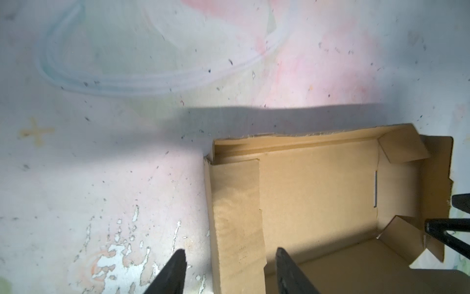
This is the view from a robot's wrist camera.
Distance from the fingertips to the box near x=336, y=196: twenty-two centimetres.
